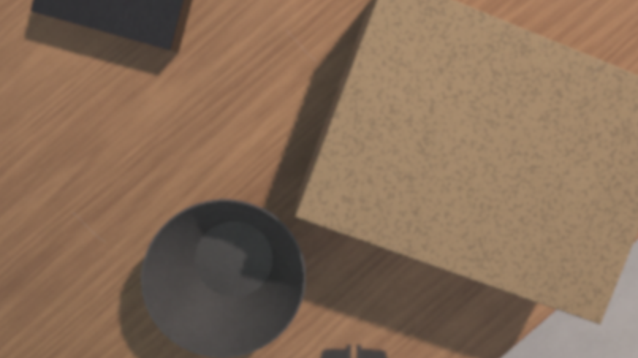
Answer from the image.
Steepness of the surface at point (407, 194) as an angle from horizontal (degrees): 0 deg
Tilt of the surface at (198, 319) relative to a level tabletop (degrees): 60 deg
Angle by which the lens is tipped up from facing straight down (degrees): 9 deg
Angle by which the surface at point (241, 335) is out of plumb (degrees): 29 deg
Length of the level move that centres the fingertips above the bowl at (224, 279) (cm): 12.0 cm
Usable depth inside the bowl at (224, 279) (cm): 4.8 cm
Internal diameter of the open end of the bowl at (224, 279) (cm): 12.1 cm
